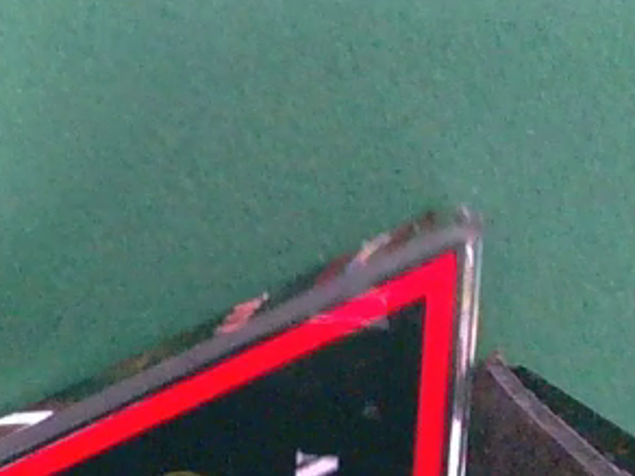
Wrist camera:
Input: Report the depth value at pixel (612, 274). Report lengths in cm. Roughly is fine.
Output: 10 cm.
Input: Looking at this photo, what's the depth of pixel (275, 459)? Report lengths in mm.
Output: 95 mm.
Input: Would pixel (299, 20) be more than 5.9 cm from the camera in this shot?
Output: Yes.
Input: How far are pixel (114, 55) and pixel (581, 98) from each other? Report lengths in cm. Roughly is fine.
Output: 5 cm.
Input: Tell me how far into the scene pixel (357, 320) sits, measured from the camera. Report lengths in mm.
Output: 94 mm.
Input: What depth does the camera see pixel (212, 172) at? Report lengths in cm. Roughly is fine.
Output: 10 cm.
